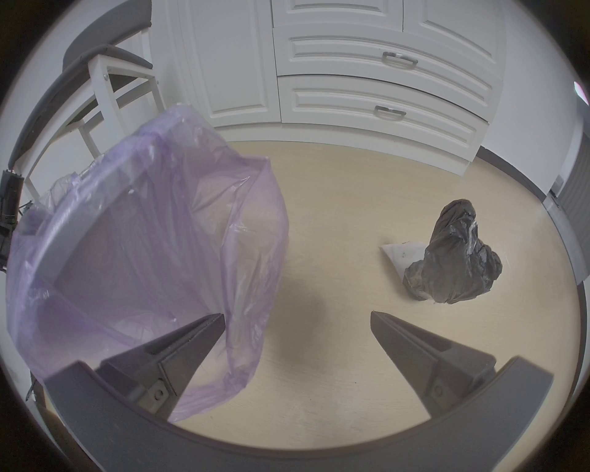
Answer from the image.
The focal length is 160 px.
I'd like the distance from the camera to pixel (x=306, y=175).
about 44.6cm
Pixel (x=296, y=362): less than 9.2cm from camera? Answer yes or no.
no
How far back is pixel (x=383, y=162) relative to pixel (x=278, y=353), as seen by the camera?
about 30.0cm
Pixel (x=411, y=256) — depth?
about 21.4cm
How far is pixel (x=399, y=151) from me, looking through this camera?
about 51.2cm
